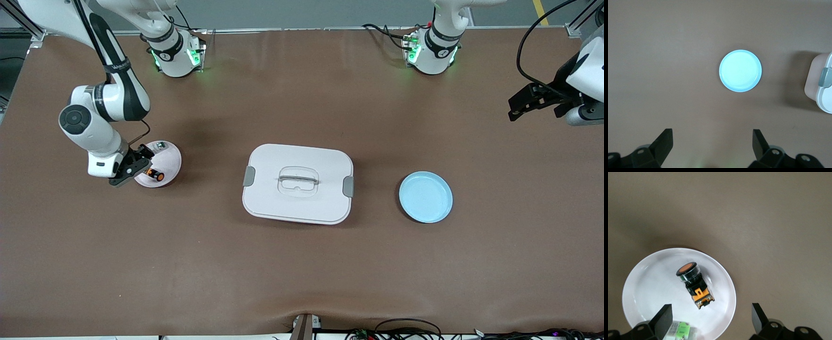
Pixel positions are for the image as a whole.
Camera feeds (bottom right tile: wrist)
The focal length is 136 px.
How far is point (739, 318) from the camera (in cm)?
25.7
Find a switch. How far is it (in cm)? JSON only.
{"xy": [693, 284], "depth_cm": 20.1}
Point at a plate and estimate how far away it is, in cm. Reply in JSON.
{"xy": [650, 284], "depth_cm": 23.0}
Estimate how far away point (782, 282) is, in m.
0.250
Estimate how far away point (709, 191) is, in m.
0.211
